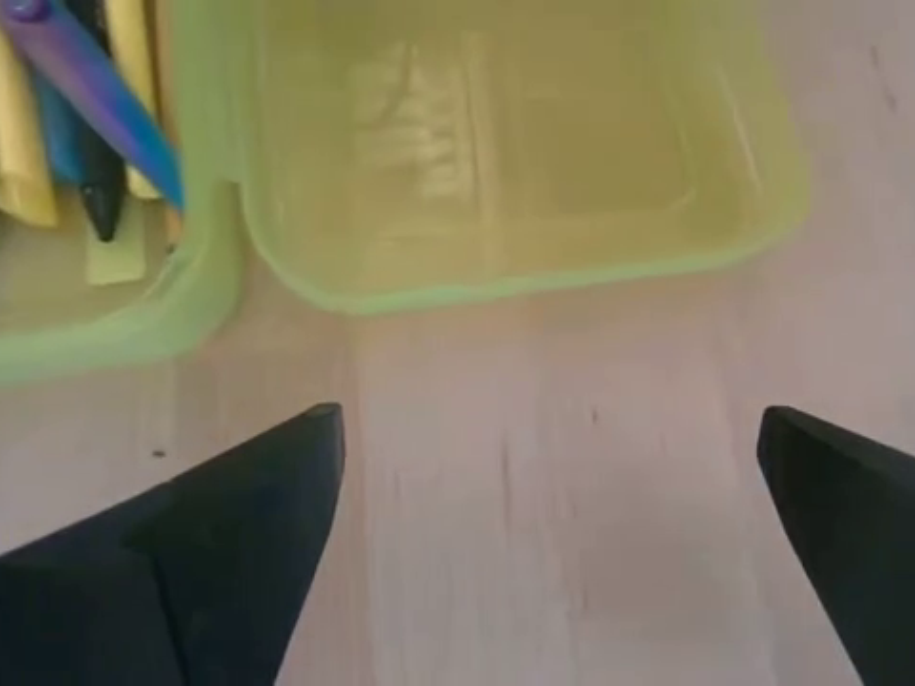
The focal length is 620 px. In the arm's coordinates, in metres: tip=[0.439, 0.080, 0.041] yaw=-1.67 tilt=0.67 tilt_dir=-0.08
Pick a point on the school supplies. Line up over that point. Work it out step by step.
School supplies: pixel (2, 117)
Spot straight below the gripper: (541, 472)
Error right in the image ≈ -0.140 m
Error up in the image ≈ 0.090 m
Image right, in the arm's axes = (cos(yaw), sin(yaw)) = (cos(-1.67), sin(-1.67)) = (-0.099, -0.995)
Image up, in the arm's axes = (-sin(yaw), cos(yaw)) = (0.995, -0.099)
Move = error right · image right + error up · image up = -0.140 · (-0.099, -0.995) + 0.090 · (0.995, -0.099) = (0.103, 0.130) m
New position = tip + move = (0.439, 0.080) + (0.103, 0.130) = (0.542, 0.210) m
Distance to move = √(0.103² + 0.130²) = 0.166 m
Already lined up (within 0.02 m)? 0.166 ≥ 0.02, so no
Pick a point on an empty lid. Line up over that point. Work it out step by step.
Empty lid: pixel (498, 153)
Spot straight below the gripper: (541, 472)
Error right in the image ≈ -0.010 m
Error up in the image ≈ 0.088 m
Image right, in the arm's axes = (cos(yaw), sin(yaw)) = (cos(-1.67), sin(-1.67)) = (-0.099, -0.995)
Image up, in the arm's axes = (-sin(yaw), cos(yaw)) = (0.995, -0.099)
Move = error right · image right + error up · image up = -0.010 · (-0.099, -0.995) + 0.088 · (0.995, -0.099) = (0.089, 0.001) m
New position = tip + move = (0.439, 0.080) + (0.089, 0.001) = (0.528, 0.081) m
Distance to move = √(0.089² + 0.001²) = 0.089 m
Already lined up (within 0.02 m)? 0.089 ≥ 0.02, so no
